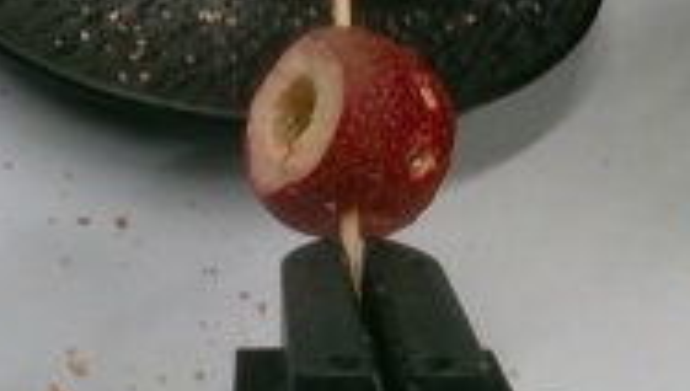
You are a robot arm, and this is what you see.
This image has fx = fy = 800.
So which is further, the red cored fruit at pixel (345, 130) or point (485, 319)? point (485, 319)
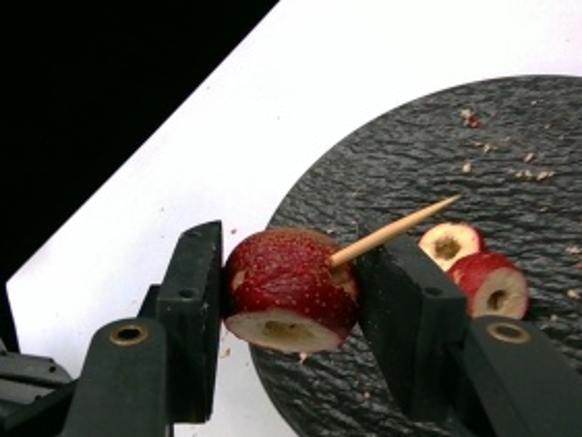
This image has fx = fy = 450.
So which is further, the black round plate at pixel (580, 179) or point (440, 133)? point (440, 133)
